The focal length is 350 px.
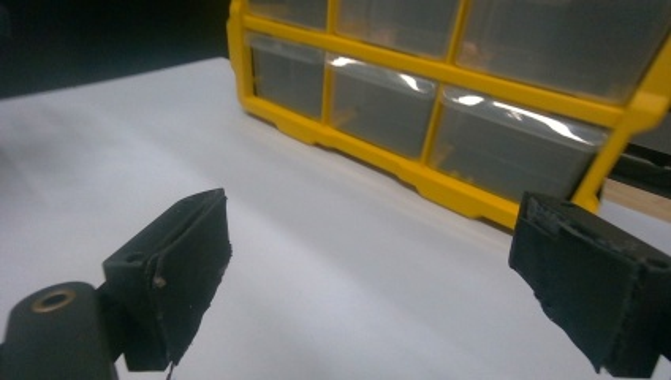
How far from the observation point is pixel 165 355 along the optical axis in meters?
0.067

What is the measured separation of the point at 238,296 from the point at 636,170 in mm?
451

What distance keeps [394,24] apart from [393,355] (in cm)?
25.2

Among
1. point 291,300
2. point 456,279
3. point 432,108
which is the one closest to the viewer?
point 291,300

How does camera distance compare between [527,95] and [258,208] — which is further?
[258,208]

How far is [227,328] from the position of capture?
8.23 inches

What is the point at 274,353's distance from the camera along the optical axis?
199 mm

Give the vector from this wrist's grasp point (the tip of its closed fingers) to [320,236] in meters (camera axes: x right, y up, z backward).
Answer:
(-0.020, -0.032, -0.166)

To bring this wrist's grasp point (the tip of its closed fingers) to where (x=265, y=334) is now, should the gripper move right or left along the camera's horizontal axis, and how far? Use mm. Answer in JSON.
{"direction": "left", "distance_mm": 51}

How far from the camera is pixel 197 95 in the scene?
0.490 meters

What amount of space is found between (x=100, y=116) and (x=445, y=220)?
0.422 m

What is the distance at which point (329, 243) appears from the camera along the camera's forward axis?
0.274m

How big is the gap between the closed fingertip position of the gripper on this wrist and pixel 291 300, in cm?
14.0

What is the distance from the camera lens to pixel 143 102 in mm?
461

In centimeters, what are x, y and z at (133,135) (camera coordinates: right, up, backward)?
(-23.0, 6.2, -39.1)

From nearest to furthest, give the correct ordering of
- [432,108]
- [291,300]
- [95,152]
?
[291,300]
[432,108]
[95,152]

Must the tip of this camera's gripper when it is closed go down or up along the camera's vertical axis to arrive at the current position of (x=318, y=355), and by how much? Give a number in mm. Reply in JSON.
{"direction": "down", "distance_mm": 90}

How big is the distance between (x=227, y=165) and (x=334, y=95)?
0.132 metres

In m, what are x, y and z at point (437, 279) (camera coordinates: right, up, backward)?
(0.075, -0.066, -0.251)

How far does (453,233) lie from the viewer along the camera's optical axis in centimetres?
29.2

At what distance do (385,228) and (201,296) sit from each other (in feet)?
0.738

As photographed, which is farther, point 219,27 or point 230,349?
point 219,27

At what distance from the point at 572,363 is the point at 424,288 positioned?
0.308 feet

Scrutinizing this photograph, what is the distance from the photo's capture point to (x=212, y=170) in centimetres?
34.4

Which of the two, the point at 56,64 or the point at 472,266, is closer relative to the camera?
the point at 472,266

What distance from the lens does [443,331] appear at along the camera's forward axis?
0.217 meters

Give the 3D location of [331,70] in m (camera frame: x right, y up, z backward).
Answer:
(-0.003, 0.119, -0.343)
